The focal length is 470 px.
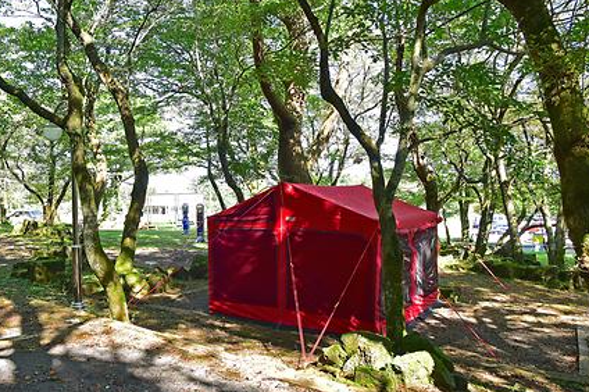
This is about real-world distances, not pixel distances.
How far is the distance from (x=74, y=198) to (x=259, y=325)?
398 cm

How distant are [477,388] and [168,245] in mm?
17628

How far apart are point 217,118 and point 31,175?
2194 centimetres

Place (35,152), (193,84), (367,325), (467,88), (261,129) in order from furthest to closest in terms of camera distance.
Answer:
1. (35,152)
2. (261,129)
3. (193,84)
4. (467,88)
5. (367,325)

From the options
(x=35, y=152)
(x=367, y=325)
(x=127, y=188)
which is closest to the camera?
(x=367, y=325)

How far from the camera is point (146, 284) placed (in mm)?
10497

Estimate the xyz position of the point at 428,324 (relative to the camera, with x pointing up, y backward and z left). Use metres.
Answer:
(-2.44, -9.42, -2.45)

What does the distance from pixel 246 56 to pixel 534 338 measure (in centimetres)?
1028

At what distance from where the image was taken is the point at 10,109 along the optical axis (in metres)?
17.5

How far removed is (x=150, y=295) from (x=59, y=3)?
6.44 meters

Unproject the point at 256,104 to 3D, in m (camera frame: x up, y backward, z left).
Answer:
(3.09, -16.14, 1.38)

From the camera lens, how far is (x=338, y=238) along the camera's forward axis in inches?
308

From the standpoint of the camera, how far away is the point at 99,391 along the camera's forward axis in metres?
4.19

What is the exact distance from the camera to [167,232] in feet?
98.6

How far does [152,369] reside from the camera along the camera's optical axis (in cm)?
484

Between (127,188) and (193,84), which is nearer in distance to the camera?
(193,84)

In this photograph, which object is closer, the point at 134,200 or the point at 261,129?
the point at 134,200

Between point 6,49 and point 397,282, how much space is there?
54.3 ft

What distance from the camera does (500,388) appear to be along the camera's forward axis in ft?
20.0

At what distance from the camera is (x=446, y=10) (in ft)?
36.5

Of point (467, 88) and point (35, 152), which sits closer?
point (467, 88)

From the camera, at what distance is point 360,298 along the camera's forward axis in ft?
25.2

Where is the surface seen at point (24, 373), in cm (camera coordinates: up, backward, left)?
(-182, -442, 277)
